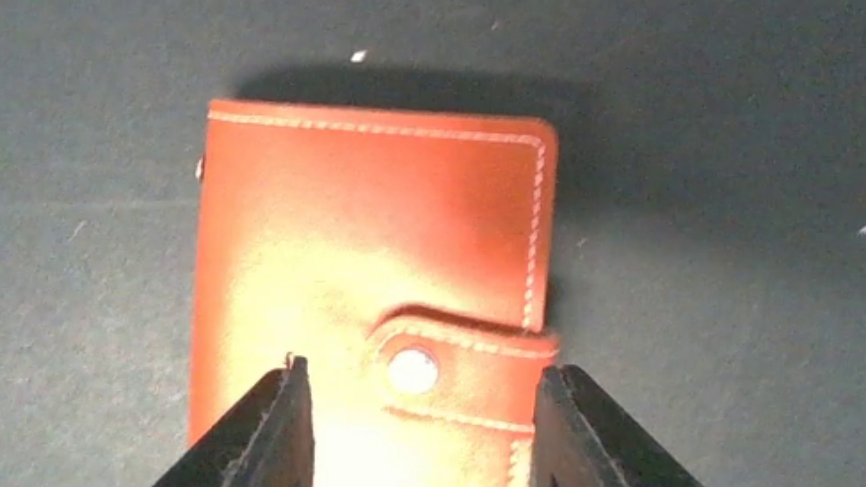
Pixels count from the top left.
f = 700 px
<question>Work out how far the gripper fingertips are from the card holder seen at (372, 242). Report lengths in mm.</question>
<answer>about 51mm</answer>
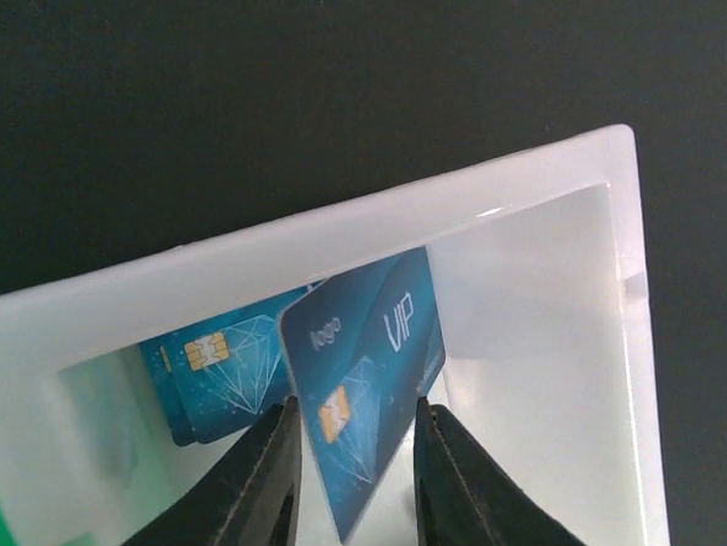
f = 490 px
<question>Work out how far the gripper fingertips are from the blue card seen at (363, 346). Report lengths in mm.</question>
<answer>about 31mm</answer>
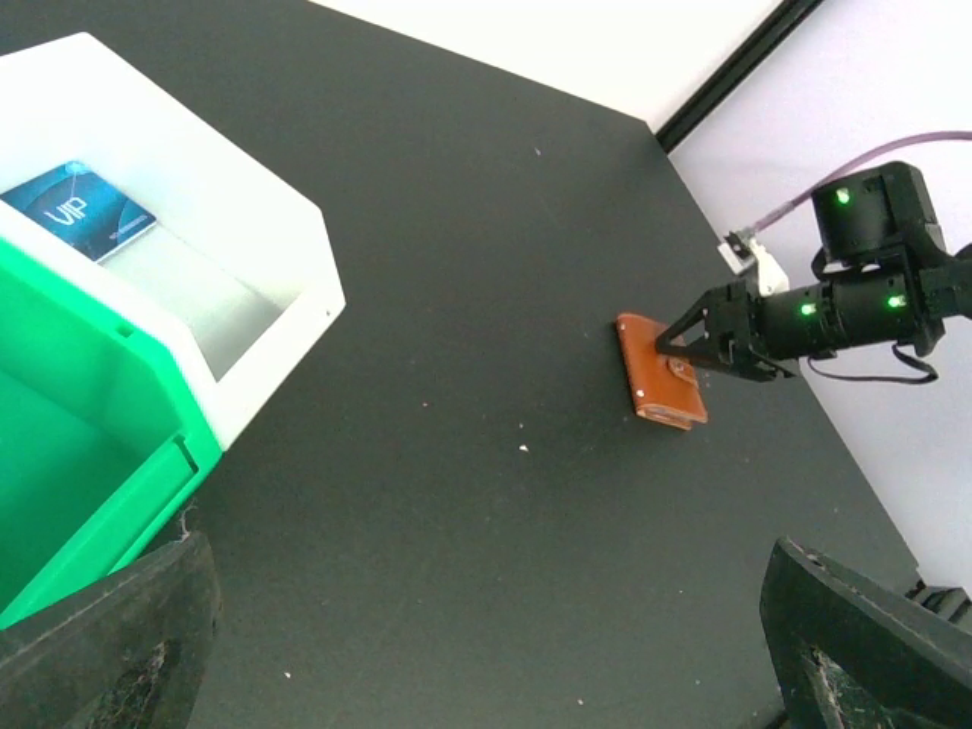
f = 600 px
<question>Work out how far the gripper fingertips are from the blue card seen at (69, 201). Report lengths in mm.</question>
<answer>about 333mm</answer>
